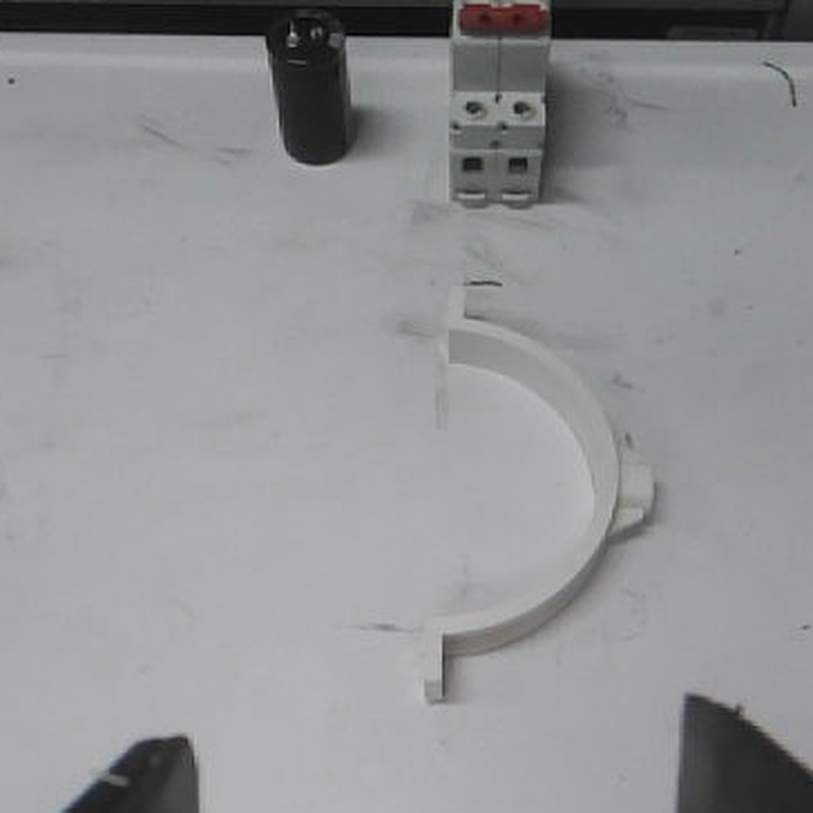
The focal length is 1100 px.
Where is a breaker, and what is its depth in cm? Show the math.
Pixel: (499, 39)
Edge pixels: (452, 103), (546, 105)
Span in pixels = sqrt((546 - 452)**2 + (105 - 103)**2) = 94 px
Physical span ~ 3.5 cm
Distance = focal length * physical span / span in pixels = 1100 * 3.5 / 94 = 41.0 cm
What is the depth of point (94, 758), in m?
0.343
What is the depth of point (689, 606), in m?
0.362
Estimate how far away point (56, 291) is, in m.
0.428
